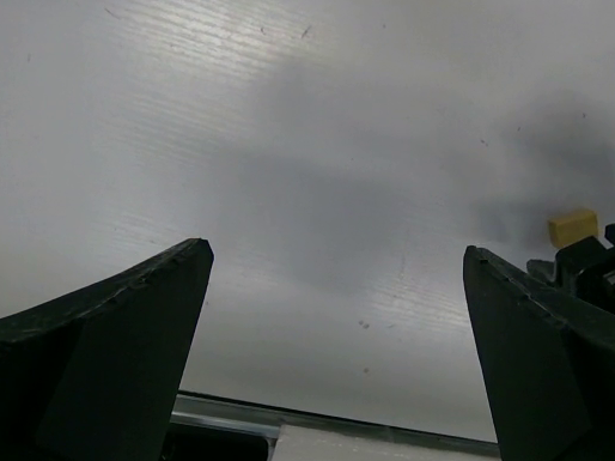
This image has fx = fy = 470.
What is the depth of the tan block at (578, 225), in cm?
34.8
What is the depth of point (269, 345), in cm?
34.9
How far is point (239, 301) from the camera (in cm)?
33.7
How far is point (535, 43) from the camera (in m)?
0.320
